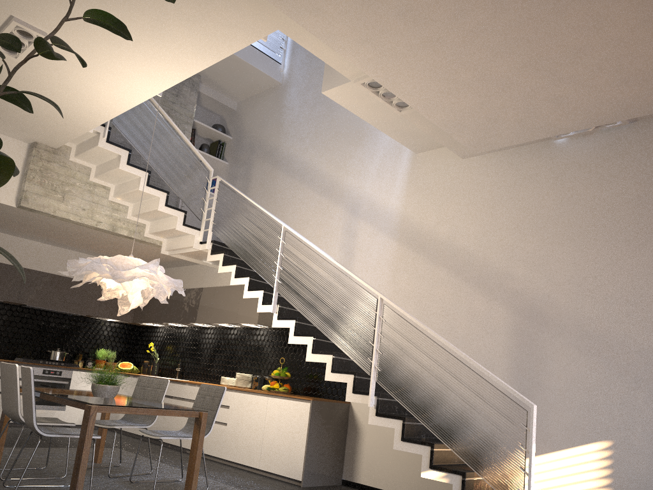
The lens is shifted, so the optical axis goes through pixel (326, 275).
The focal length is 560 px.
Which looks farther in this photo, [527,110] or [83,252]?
[83,252]

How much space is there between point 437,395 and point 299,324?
1879mm

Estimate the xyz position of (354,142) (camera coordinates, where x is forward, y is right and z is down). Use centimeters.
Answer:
(723, 36, -171)

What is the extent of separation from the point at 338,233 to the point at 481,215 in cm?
197

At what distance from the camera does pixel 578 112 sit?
4.59 metres

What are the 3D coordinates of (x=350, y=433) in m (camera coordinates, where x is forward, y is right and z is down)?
(6.25, 0.26, 1.74)

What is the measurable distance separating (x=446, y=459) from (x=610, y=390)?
1425mm

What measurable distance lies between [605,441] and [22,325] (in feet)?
26.1

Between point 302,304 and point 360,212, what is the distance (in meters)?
1.64

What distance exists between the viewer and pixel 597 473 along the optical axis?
4.46 metres

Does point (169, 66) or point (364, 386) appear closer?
point (169, 66)

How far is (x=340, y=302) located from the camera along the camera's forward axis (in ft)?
18.0

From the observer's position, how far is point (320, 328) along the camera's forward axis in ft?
18.3

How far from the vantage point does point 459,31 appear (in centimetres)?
376

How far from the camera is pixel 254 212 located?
22.2ft

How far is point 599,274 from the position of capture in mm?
4787

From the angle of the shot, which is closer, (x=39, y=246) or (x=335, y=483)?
(x=335, y=483)

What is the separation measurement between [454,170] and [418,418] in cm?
279

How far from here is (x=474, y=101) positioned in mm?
4603

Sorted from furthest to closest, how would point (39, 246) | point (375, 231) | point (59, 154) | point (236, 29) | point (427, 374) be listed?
point (39, 246)
point (59, 154)
point (375, 231)
point (427, 374)
point (236, 29)

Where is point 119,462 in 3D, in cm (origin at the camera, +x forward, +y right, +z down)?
(591, -216, 195)

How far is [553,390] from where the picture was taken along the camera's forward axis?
15.9 ft

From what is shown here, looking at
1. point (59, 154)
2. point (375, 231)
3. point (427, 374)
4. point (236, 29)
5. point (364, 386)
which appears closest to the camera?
point (236, 29)
